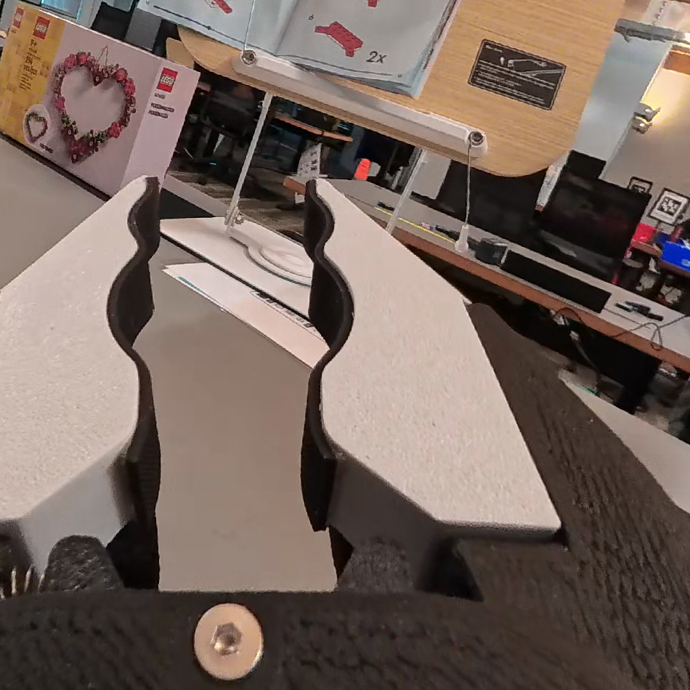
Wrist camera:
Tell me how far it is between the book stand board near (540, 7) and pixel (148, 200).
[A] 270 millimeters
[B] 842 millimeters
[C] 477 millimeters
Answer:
C
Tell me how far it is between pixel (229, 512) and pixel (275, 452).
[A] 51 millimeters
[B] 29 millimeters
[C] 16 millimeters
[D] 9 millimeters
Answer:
A
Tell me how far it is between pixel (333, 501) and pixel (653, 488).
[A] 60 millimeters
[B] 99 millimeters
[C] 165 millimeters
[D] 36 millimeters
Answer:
D
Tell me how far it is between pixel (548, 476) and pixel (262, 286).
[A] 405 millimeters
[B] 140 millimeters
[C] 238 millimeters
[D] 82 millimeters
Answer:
A
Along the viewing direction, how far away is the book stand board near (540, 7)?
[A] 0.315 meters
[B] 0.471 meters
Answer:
B
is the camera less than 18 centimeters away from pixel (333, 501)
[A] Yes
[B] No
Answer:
A
